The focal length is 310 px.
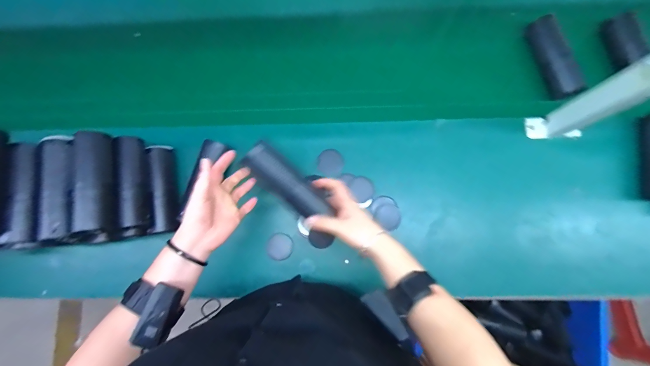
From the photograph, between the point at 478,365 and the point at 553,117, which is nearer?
the point at 478,365

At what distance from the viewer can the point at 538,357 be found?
949mm

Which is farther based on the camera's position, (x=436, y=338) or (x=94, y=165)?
(x=94, y=165)

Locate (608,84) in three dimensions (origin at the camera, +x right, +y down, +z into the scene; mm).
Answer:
(425, -147, 472)

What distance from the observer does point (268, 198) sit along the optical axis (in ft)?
2.057

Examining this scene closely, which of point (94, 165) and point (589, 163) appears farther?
point (589, 163)

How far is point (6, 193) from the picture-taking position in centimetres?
49.3

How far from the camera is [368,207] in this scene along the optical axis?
61.5 centimetres

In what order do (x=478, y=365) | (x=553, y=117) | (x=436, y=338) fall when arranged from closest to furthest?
(x=478, y=365) < (x=436, y=338) < (x=553, y=117)

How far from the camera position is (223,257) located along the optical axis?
2.016 feet

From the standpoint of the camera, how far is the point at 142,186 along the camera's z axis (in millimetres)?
575

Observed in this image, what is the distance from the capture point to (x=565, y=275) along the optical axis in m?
0.590

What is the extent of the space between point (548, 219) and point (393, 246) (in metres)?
0.385

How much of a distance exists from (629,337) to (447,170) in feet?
3.902

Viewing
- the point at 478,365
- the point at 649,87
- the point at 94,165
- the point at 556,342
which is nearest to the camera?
the point at 478,365

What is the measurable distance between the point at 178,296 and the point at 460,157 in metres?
0.543

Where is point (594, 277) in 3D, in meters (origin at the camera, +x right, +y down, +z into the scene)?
(0.500, 0.174, 0.583)

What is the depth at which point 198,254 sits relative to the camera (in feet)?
1.405

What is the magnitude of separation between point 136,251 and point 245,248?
8.80 inches

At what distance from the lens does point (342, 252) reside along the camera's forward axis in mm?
604

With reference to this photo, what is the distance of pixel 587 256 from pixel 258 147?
2.092 ft

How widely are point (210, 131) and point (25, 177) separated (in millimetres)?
305

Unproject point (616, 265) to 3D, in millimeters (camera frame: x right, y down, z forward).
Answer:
(545, 154, 588)
